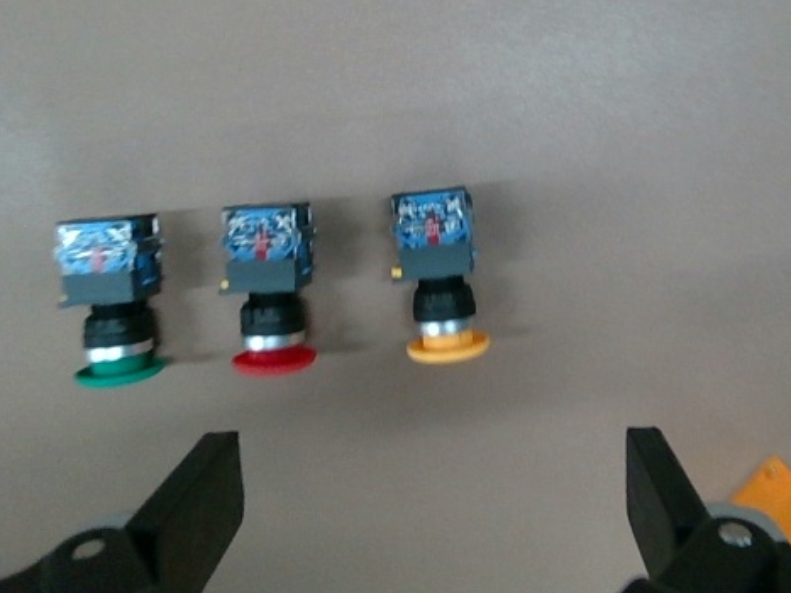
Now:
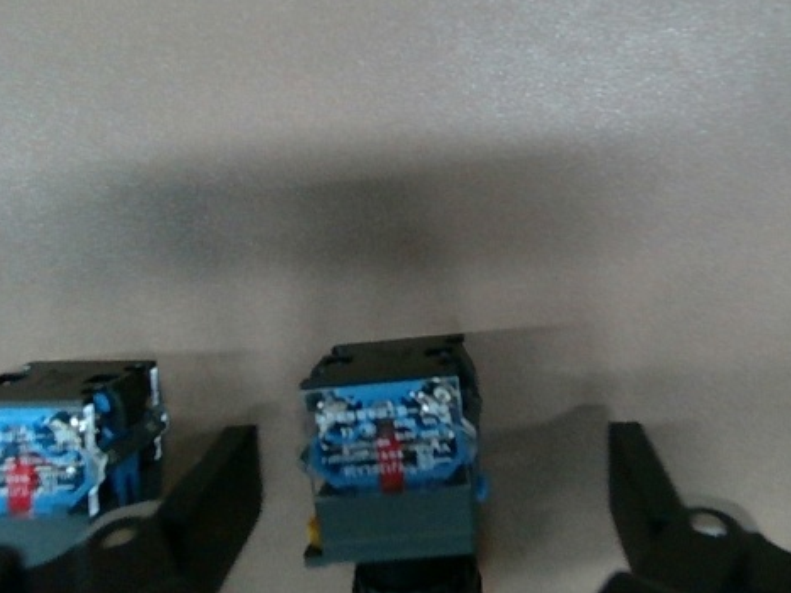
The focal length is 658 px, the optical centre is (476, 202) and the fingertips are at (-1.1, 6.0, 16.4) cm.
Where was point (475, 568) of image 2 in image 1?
[472, 292]
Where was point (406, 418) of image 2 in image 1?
[440, 209]
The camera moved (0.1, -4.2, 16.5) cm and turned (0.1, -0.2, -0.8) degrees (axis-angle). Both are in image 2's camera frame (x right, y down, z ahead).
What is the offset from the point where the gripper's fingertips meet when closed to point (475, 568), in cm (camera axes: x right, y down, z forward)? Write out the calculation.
Same point in image 1: (472, 292)
Lens distortion: small
Corrected for the turn = (472, 292) rotated by (-0.1, 0.2, 0.8) degrees = (473, 293)
Shift in y = 293 − 568 = -275 px
Pixels from centre = 293 − 202 = 91 px
Depth = (focal length × move down − pixels from centre × move ahead) / shift = (658 × (-4.2) − 91 × 16.5) / (-275) = (-2763.6 − 1501.5) / (-275) = -4265.1 / (-275) = 15.5 cm
Right of the camera = (x − centre x) × depth / focal length = (475 − 476) × 15.5 / 658 = 0.0 cm
Down from the camera = (y − centre y) × depth / focal length = (568 − 202) × 15.5 / 658 = 8.6 cm
Offset = (right, down, depth) − fingertips = (0.0, 8.6, 15.5) − (-1.1, 6.0, 16.4) = (1.1, 2.6, -0.9) cm
Between the fingers? no
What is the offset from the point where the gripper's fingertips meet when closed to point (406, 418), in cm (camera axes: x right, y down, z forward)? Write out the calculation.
Same point in image 1: (440, 209)
Lens distortion: small
Corrected for the turn = (440, 209) rotated by (-0.1, 0.2, 0.8) degrees = (442, 210)
Shift in y = 210 − 418 = -208 px
Pixels from centre = 210 − 202 = 8 px
Depth = (focal length × move down − pixels from centre × move ahead) / shift = (658 × (-4.2) − 8 × 16.5) / (-208) = (-2763.6 − 132) / (-208) = -2895.6 / (-208) = 13.9 cm
Right of the camera = (x − centre x) × depth / focal length = (406 − 476) × 13.9 / 658 = -1.5 cm
Down from the camera = (y − centre y) × depth / focal length = (418 − 202) × 13.9 / 658 = 4.6 cm
Offset = (right, down, depth) − fingertips = (-1.5, 4.6, 13.9) − (-1.1, 6.0, 16.4) = (-0.4, -1.4, -2.5) cm
Between the fingers? maybe
